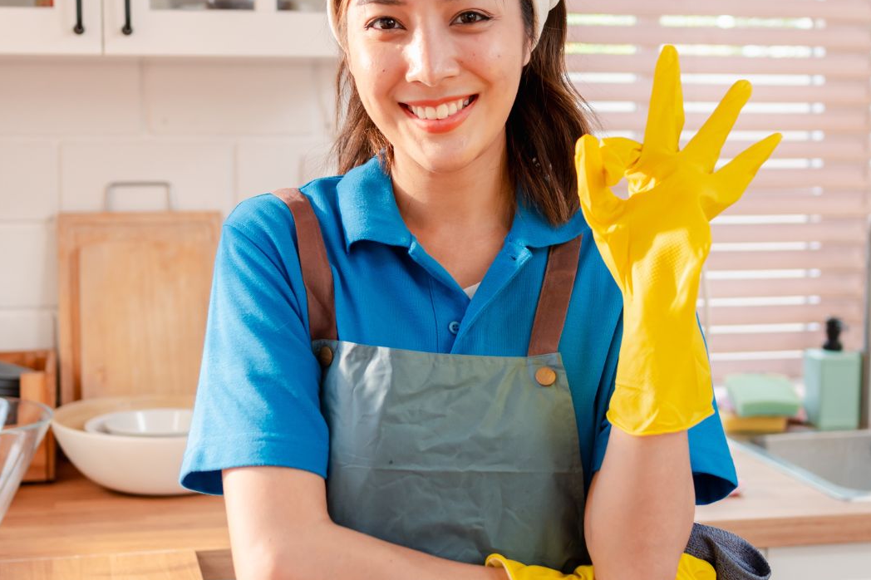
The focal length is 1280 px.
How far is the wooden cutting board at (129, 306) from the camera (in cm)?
221.1
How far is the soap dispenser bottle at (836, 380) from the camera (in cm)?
244.1
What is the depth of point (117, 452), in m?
1.938
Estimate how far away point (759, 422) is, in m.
2.398
